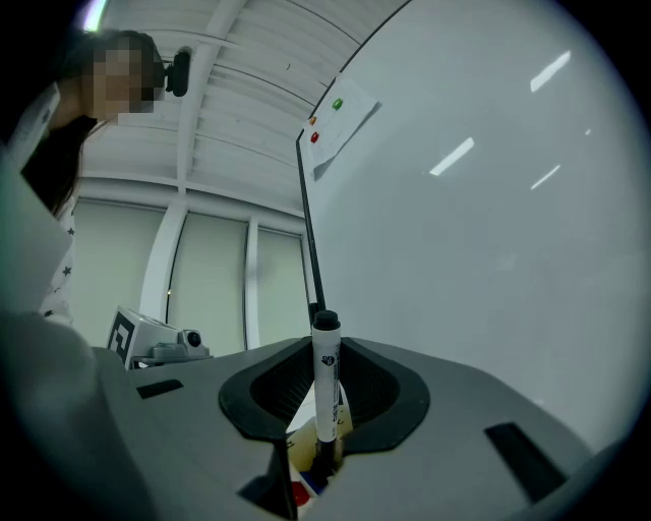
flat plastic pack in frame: no
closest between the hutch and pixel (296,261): no hutch in this image
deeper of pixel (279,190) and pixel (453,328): pixel (279,190)
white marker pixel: (327,388)
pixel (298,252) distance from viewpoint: 2.2 m
